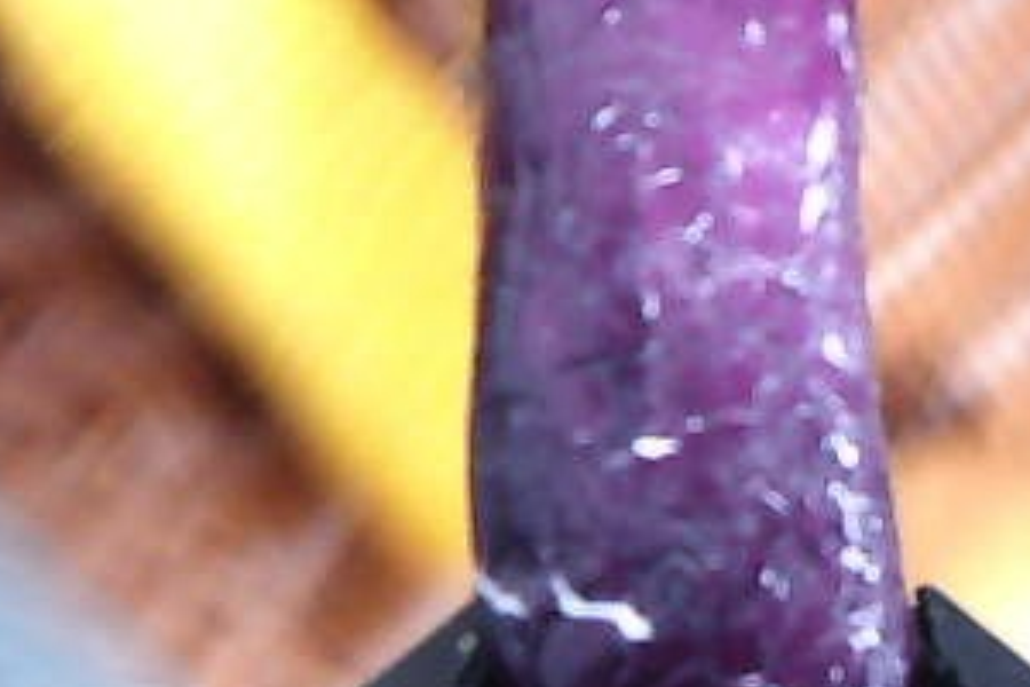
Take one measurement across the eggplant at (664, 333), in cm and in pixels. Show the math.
True size ≈ 2.7 cm
Endpoints: (477, 351), (867, 314)
Size in pixels = √((867 − 477)² + (351 − 314)²) = 392 px
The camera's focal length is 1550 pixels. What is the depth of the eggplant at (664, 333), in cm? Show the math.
Depth = focal length × true size / size in pixels = 1550 × 2.7 / 392 = 10.7 cm
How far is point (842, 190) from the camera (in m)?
0.110
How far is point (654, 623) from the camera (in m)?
0.100
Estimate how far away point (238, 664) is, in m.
0.237
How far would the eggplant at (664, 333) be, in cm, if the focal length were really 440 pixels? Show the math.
Depth = focal length × true size / size in pixels = 440 × 2.7 / 392 = 3.0 cm
